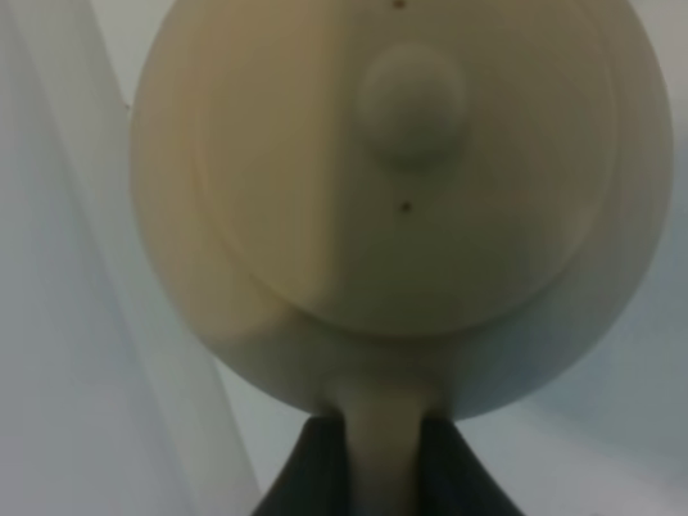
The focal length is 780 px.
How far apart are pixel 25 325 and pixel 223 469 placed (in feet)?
0.34

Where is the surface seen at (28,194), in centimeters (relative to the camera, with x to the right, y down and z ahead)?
(-12.7, -2.6, 32.0)

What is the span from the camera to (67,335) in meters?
0.34

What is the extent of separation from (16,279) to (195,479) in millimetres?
120

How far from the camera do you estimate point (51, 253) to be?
32.8cm

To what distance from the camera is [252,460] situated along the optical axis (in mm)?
333

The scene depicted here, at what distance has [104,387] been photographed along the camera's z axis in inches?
13.78

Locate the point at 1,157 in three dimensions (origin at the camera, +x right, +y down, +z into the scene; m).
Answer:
(-0.135, -0.040, 0.313)

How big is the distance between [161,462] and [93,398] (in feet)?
0.15

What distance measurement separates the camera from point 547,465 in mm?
229

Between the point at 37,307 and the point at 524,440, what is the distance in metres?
0.21

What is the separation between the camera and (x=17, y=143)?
31.4cm

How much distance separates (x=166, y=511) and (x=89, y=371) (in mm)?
80

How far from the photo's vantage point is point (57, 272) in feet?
1.09

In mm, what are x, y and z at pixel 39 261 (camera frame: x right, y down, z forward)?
(-125, 1, 326)

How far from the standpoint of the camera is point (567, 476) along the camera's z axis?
0.23 meters

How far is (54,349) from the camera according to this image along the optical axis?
33.4cm
